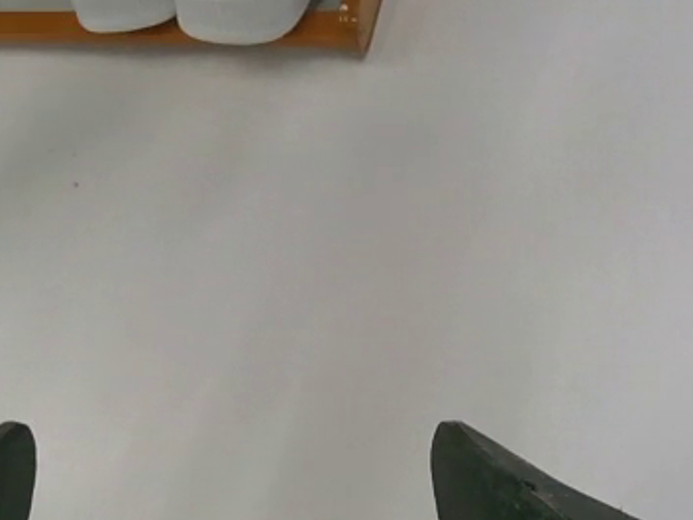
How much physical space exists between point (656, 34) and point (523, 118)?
83 mm

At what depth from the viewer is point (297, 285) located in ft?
1.331

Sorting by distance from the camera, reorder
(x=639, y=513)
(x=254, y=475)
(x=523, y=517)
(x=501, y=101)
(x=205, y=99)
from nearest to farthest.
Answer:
(x=523, y=517) < (x=639, y=513) < (x=254, y=475) < (x=501, y=101) < (x=205, y=99)

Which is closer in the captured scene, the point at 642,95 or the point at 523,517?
the point at 523,517

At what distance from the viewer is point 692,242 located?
382 mm

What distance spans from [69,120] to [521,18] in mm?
279

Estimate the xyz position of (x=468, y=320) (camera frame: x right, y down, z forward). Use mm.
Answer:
(58, 30, 381)

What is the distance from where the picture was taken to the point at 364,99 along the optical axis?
0.452m

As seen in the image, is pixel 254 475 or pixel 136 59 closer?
pixel 254 475

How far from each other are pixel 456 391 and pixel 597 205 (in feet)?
0.386

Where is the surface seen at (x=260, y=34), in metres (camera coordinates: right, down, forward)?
(-0.049, -0.124, 0.436)

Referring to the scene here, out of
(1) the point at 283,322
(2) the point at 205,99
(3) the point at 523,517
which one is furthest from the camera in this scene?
(2) the point at 205,99

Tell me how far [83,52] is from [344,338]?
279 mm

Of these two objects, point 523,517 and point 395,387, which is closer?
point 523,517

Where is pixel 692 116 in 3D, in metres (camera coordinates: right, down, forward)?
(0.170, -0.070, 0.412)

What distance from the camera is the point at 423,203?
16.35 inches

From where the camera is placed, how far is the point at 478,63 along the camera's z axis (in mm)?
449

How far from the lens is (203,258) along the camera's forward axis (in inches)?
16.67

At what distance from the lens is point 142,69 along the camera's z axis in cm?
49.4

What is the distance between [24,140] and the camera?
1.597 ft

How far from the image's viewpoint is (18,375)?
40.9 centimetres

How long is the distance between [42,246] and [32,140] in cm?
8.2

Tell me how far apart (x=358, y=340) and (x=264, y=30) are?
0.180 m
